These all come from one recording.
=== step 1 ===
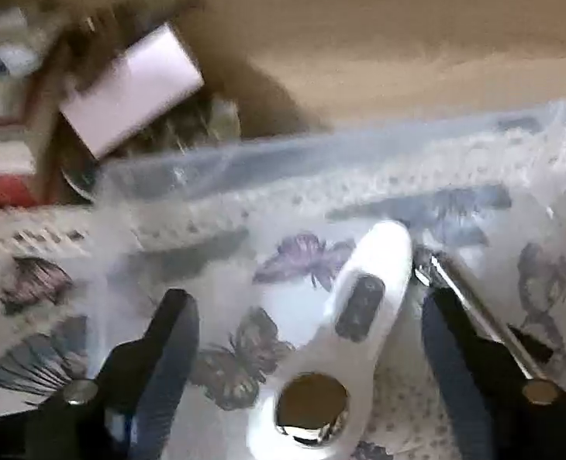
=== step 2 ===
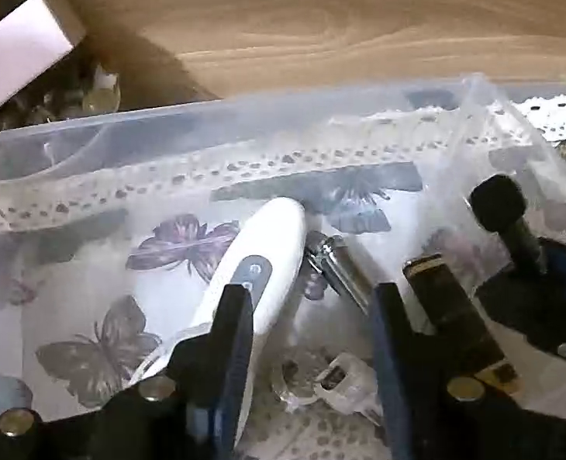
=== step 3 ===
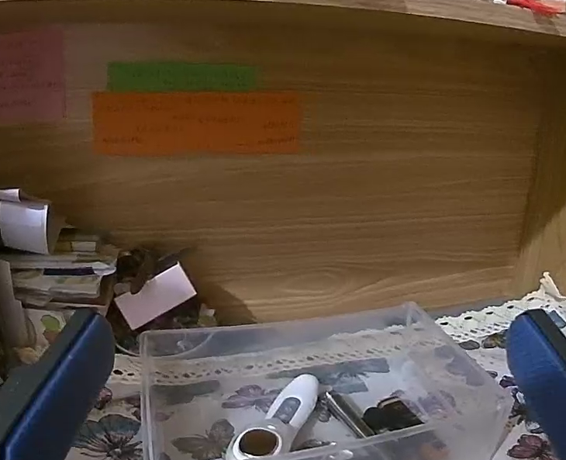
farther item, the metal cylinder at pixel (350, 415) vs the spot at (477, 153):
the spot at (477, 153)
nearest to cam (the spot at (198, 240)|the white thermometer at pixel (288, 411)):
the white thermometer at pixel (288, 411)
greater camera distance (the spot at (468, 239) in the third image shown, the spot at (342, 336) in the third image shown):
the spot at (468, 239) in the third image shown
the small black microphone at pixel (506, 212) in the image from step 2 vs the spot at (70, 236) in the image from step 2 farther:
the spot at (70, 236) in the image from step 2
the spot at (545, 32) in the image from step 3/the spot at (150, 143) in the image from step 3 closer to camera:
the spot at (545, 32) in the image from step 3
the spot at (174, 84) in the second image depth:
0.30 m
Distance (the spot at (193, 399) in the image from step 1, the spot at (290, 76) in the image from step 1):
0.22 m
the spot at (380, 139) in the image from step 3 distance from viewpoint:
0.50 m
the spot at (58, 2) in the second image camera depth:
0.20 m
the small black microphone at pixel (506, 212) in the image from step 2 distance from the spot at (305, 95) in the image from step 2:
0.10 m
